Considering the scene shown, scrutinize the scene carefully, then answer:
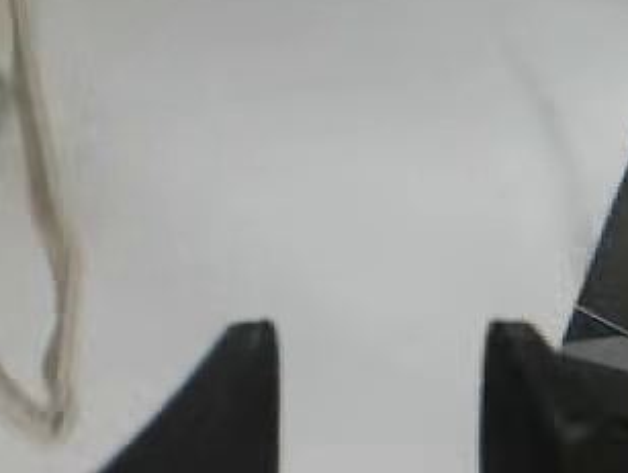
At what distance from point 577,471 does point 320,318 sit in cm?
20.6

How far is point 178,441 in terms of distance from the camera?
0.301ft

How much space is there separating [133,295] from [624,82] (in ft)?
0.56

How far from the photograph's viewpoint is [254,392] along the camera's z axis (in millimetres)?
101

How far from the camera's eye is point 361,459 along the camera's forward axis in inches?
11.23

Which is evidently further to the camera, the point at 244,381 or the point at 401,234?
the point at 401,234

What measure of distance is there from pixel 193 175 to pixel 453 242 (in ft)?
0.26

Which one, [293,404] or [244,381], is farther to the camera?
[293,404]

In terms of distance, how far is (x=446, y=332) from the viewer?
29.7cm

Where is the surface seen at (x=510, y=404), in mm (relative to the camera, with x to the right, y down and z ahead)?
(20, 17, 103)

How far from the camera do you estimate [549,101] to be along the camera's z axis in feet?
1.04

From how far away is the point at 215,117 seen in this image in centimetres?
29.9

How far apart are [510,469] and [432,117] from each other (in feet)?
0.71

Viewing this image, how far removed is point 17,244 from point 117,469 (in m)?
0.21

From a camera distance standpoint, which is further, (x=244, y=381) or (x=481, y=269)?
(x=481, y=269)

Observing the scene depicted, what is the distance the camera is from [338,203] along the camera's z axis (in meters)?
0.30

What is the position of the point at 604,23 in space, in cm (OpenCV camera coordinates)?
(9.7, -7.0, 32.6)

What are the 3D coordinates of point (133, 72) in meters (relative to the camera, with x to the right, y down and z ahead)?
(-0.053, -0.048, 0.297)

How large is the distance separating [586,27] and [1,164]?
18.8 cm

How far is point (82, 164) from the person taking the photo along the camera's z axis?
11.44 inches

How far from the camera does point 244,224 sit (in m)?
0.29
